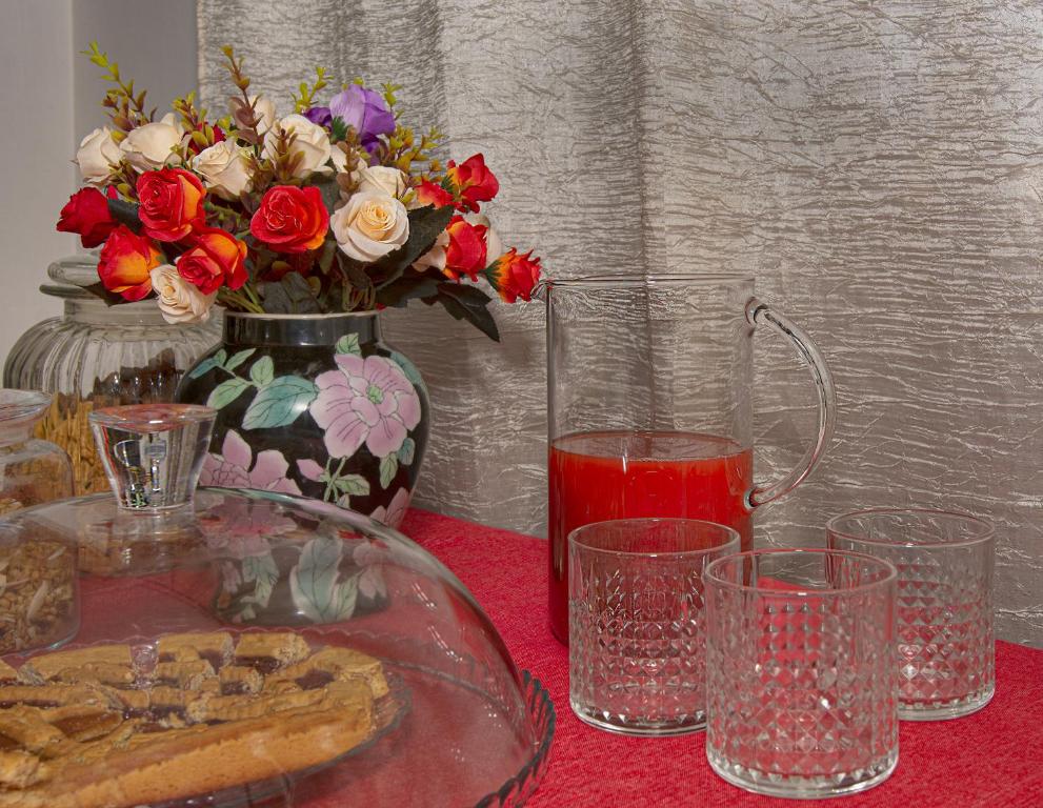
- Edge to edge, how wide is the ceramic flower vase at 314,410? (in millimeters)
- Somewhere near 164 millimeters.
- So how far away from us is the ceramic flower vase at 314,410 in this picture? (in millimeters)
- The camera is 1158 millimeters from the ceramic flower vase at 314,410.
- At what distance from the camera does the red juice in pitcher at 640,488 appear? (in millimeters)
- It's 1021 millimeters away.
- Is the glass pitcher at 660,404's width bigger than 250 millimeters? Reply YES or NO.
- NO
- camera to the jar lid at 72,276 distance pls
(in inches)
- 54 inches.
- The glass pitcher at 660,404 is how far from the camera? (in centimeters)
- About 103 centimeters.
